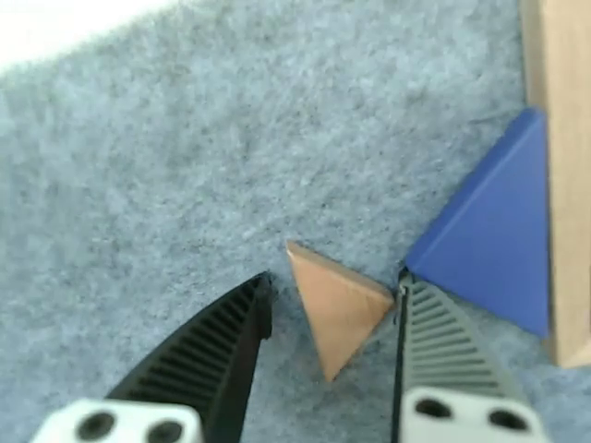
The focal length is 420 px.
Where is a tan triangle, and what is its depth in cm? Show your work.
Location: (345, 304)
Endpoints: (306, 312), (385, 288)
Size in the image = √((385 − 306)² + (312 − 288)²) = 83 px
Actual size ≈ 2.4 cm
Depth = focal length × actual size / size in the image = 420 × 2.4 / 83 = 12.1 cm
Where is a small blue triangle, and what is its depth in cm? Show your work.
Location: (483, 251)
Endpoints: (473, 301), (546, 156)
Size in the image = √((546 − 473)² + (301 − 156)²) = 162 px
Actual size ≈ 4.1 cm
Depth = focal length × actual size / size in the image = 420 × 4.1 / 162 = 10.6 cm
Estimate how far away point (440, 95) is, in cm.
9.7
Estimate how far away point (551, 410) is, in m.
0.14
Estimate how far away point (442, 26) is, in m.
0.09
